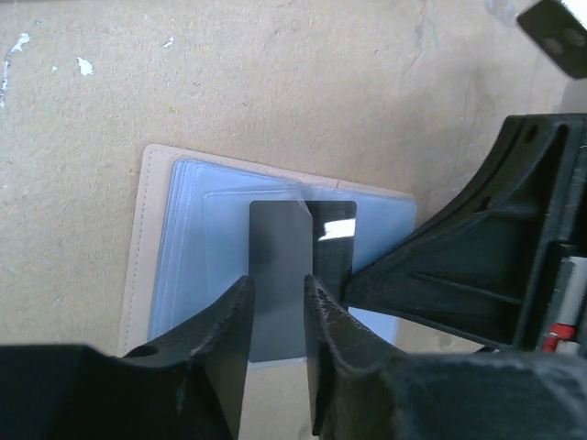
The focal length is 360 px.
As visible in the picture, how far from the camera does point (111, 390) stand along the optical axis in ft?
0.13

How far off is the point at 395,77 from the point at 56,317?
0.22 metres

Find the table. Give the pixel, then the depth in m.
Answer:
(275, 92), 0.184 m

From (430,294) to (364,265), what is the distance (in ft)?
0.15

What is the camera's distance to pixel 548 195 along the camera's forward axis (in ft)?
0.45

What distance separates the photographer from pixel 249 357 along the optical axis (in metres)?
0.19

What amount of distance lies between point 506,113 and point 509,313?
0.567 ft

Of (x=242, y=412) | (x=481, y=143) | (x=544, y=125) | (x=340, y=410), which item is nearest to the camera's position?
(x=340, y=410)

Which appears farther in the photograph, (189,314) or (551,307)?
(189,314)

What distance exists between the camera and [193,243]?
172 millimetres

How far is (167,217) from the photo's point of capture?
0.541 feet

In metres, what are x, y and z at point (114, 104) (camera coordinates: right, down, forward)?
(-0.080, -0.051, 0.153)

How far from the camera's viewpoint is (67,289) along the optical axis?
0.499 ft

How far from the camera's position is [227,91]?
0.17 metres

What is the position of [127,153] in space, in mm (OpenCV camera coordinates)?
(-76, -31, 157)

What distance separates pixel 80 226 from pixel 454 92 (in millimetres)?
235

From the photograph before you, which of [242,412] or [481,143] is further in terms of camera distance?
[481,143]

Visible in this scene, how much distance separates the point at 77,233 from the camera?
15.2 centimetres
